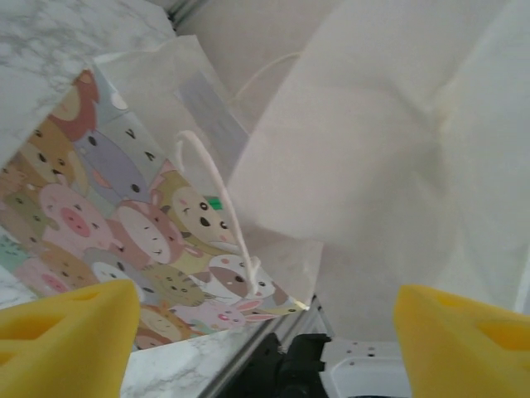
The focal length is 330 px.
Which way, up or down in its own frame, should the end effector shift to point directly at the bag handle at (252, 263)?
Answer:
Down
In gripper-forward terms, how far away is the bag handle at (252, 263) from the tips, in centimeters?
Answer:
About 8.8 centimeters
